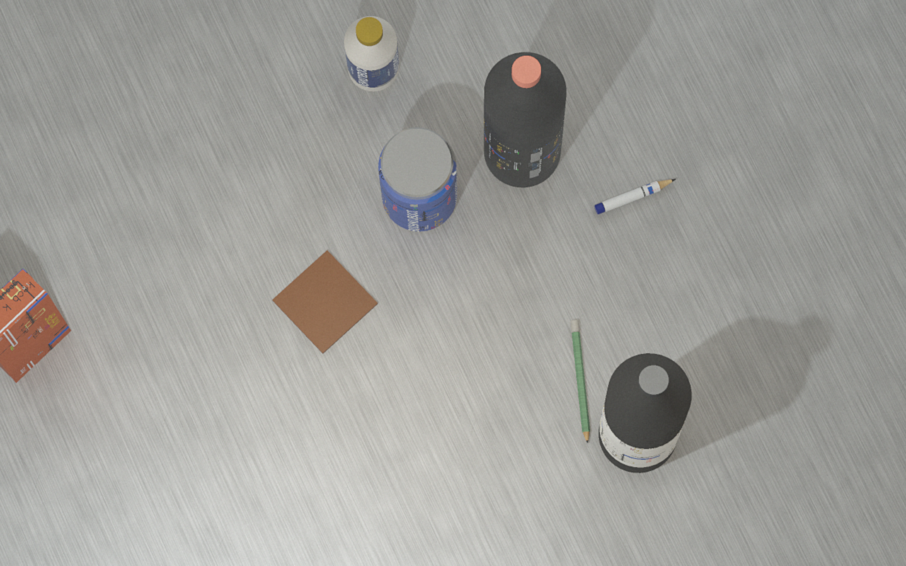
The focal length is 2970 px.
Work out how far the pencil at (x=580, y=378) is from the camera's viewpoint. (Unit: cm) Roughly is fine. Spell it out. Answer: three hundred thirty-one centimetres
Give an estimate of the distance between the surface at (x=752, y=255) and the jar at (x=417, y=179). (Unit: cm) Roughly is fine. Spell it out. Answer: forty-one centimetres
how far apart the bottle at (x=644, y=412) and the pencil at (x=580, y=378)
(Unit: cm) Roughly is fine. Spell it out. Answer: twenty-eight centimetres
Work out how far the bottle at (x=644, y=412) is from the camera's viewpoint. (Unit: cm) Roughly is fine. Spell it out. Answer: three hundred four centimetres
